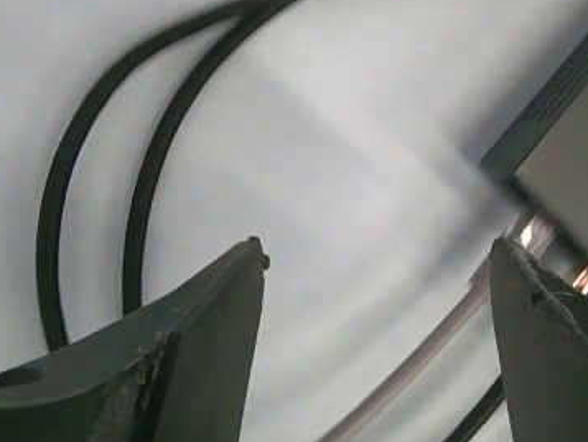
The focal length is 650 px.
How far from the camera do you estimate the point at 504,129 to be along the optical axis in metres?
0.22

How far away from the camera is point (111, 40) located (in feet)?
0.65

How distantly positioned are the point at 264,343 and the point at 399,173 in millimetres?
73

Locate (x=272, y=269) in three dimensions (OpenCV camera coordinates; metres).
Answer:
(-0.007, 0.016, 0.219)

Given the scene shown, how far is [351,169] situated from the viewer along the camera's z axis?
0.22 metres

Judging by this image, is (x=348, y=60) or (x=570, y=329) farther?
(x=348, y=60)

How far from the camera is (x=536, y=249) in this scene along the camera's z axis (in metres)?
0.21

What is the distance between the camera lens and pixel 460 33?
216 mm

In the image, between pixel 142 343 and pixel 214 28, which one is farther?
pixel 214 28

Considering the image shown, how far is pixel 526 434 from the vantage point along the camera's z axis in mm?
111

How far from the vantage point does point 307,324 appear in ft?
0.73

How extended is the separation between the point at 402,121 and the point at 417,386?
0.10 metres

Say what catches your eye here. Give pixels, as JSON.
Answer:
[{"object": "white cable", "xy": [387, 390]}]

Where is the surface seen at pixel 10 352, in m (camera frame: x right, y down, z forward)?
(-0.084, 0.039, 0.208)

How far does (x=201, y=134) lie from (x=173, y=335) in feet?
0.40

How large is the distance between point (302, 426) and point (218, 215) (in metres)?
0.08

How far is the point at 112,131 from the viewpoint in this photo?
203 millimetres

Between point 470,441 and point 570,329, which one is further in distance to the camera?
point 470,441
